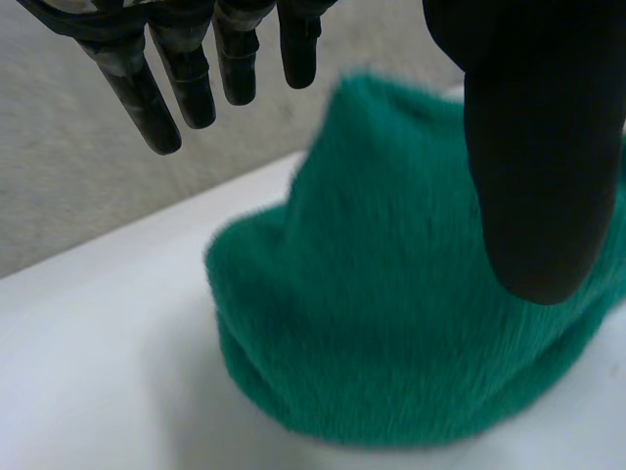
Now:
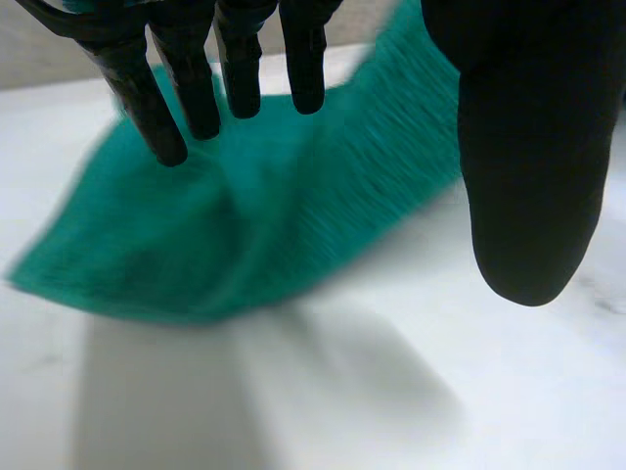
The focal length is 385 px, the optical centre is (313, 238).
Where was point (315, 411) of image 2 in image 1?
out of view
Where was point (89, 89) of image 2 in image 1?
[26, 285]
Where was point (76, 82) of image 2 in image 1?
[15, 276]
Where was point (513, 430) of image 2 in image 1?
out of view
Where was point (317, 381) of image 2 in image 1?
out of view
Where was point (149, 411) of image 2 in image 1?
out of view
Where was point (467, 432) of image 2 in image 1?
out of view
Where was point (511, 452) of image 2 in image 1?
out of view
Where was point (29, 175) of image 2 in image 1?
out of view
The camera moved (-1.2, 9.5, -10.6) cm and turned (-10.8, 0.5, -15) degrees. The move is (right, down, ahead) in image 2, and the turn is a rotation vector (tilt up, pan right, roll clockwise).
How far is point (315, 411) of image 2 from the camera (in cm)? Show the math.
In image 1: out of view, so can't triangulate
Depth ≈ 13.3 cm
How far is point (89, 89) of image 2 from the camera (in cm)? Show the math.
In image 1: (26, 285)
Lens distortion: small
With the camera's turn undone = (26, 285) rotated by (10.8, -0.5, 15) degrees = (24, 135)
Parallax in x = 24 − 89 = -65 px
Pixels from centre = 24 − 313 = -289 px
Depth = (focal length × move right − pixels from centre × move ahead) ÷ parallax = (385 × (-1.2) − (-289) × (-10.6)) ÷ (-65) = (-462 − 3063.4) ÷ (-65) = -3525.4 ÷ (-65) = 54.2 cm
